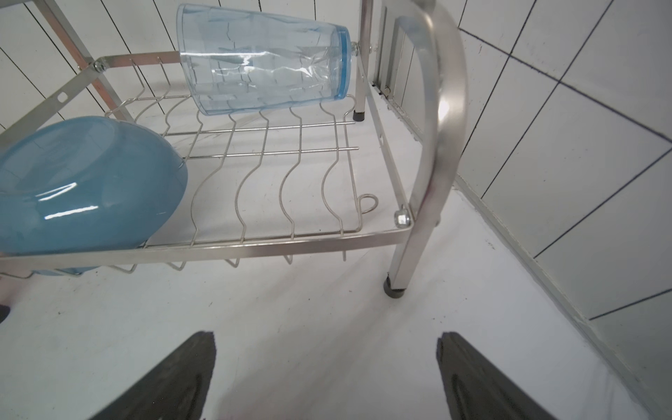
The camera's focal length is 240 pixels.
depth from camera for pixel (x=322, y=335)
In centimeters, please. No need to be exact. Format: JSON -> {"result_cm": 17}
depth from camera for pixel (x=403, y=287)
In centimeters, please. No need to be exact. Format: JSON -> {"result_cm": 17}
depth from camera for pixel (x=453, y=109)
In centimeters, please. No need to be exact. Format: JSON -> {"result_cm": 9}
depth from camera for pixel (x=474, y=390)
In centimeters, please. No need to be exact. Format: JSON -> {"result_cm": 7}
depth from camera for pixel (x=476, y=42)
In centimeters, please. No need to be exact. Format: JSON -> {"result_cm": 26}
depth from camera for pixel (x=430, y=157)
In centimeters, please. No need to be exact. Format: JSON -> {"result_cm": 10}
